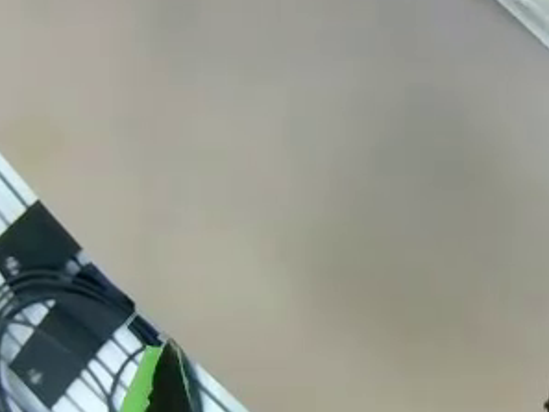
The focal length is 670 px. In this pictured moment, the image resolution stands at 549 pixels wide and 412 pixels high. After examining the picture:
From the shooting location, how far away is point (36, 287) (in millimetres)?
595

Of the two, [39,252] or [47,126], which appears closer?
[47,126]

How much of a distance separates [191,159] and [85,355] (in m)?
0.29

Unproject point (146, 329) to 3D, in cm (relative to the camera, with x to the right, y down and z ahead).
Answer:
(-11.3, 10.9, 57.7)

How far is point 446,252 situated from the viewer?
0.37 m

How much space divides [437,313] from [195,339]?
15.1 cm

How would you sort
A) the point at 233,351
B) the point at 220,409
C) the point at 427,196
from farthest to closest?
the point at 220,409
the point at 233,351
the point at 427,196

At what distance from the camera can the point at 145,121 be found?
400mm

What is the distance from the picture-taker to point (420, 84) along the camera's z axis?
14.05 inches

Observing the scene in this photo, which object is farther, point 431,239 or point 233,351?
point 233,351

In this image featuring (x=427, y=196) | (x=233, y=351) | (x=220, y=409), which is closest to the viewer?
(x=427, y=196)

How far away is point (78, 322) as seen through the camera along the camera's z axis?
0.59 meters

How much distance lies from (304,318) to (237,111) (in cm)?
12.8

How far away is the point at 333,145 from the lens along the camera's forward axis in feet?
1.23

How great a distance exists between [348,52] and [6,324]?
1.434 ft

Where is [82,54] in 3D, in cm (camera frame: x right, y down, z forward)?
(-12.3, -9.3, 40.4)

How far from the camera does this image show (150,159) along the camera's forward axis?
0.40 m

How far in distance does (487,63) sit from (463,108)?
28 mm

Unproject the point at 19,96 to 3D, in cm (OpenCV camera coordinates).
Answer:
(-17.1, -6.9, 42.0)

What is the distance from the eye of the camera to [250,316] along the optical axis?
0.41m

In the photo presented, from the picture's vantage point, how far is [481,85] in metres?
0.35

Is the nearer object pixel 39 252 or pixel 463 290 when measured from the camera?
pixel 463 290

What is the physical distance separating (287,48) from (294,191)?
8.1cm
